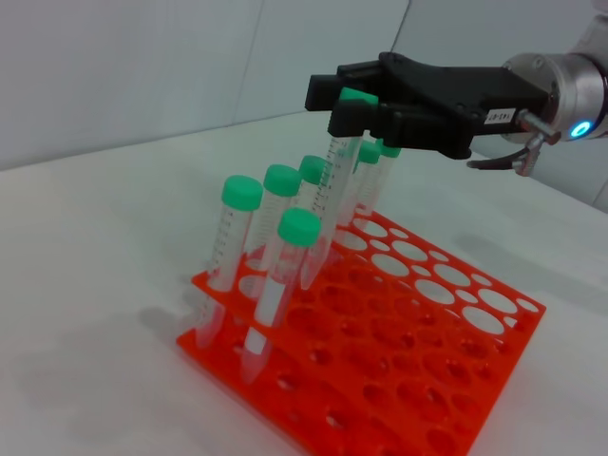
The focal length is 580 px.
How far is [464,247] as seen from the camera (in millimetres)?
612

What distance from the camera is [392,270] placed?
0.450 m

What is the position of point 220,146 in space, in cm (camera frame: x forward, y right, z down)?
(63.8, -8.5, -9.3)

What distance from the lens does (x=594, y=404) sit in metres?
0.441

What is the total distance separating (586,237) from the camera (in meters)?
0.760

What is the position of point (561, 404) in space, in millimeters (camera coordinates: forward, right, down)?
(428, 193, 127)

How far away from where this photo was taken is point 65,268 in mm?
384

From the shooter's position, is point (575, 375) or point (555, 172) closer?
point (575, 375)

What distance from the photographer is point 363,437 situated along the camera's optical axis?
0.325 m

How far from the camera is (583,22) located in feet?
2.694

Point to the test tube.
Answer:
(325,214)

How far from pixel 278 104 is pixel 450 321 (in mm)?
460

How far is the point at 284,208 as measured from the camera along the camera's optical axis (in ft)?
1.103

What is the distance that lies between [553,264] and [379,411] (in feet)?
1.469

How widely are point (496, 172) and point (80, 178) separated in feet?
2.051

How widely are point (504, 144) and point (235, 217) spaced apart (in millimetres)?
744

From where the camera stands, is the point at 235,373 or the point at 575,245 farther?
the point at 575,245
